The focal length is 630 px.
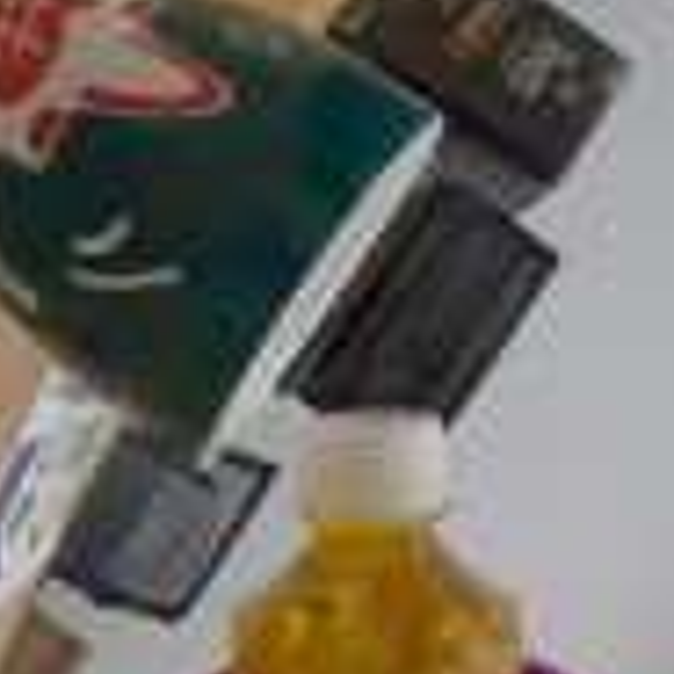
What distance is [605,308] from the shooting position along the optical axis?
1.47 m

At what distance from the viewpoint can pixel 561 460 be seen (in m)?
1.49

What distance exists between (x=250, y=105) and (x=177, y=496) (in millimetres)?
1031

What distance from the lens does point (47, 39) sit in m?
0.10

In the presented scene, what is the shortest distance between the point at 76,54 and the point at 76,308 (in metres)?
0.04

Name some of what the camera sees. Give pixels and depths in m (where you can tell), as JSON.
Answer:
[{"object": "black box", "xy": [416, 308], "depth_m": 0.295}, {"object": "white cap", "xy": [373, 474]}, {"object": "small white container", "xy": [25, 525], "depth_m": 0.347}]

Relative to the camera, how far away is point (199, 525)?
1065 millimetres

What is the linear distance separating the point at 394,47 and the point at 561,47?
0.298 ft

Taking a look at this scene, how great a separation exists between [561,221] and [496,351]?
4.293 ft

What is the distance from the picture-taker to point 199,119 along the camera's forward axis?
0.09 metres

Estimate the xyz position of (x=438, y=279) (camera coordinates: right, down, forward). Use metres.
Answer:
(0.047, -0.028, 0.294)

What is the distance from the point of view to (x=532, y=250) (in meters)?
0.29

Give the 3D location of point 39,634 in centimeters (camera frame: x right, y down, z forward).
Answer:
(-65.0, 61.0, 113.4)

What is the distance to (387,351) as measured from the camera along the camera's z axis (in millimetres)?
296

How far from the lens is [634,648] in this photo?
149.1cm

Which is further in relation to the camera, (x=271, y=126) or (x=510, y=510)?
(x=510, y=510)

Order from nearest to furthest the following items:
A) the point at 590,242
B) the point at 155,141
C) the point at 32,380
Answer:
the point at 155,141, the point at 32,380, the point at 590,242

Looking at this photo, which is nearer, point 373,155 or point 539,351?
point 373,155
